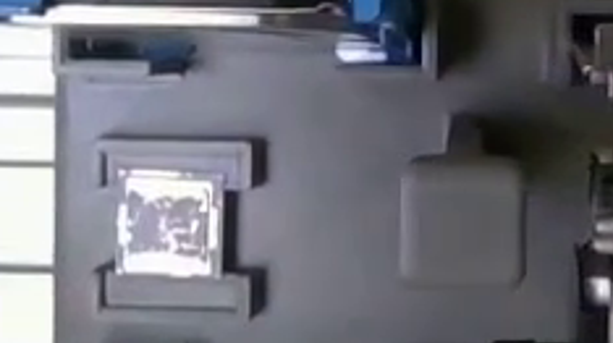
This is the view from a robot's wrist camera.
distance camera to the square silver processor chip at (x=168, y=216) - 362 mm
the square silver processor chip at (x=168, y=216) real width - 37 mm
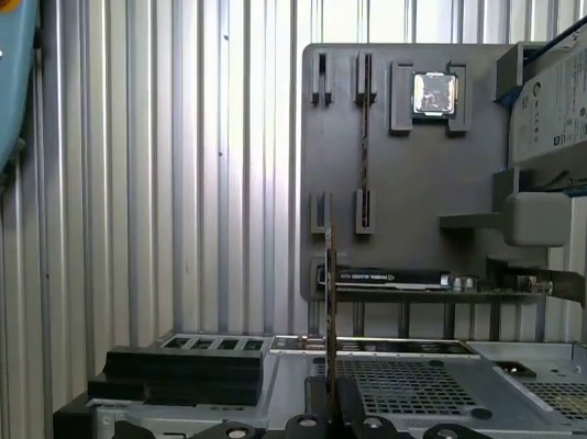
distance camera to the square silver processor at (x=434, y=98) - 346 mm
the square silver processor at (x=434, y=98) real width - 34 mm
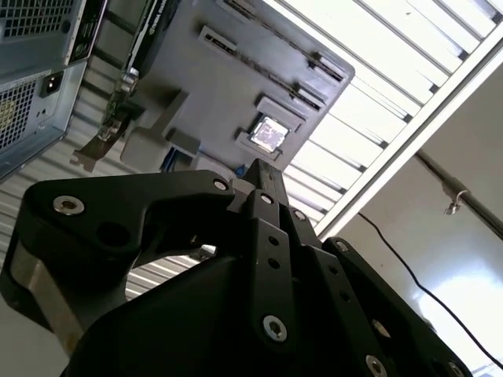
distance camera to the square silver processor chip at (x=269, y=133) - 352 mm
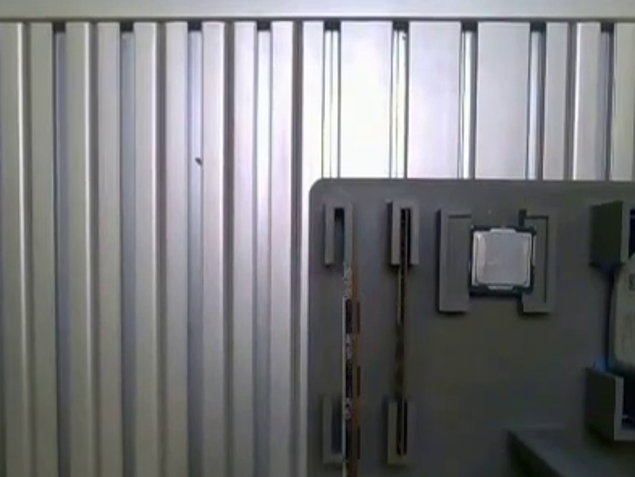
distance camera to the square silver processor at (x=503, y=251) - 351 mm
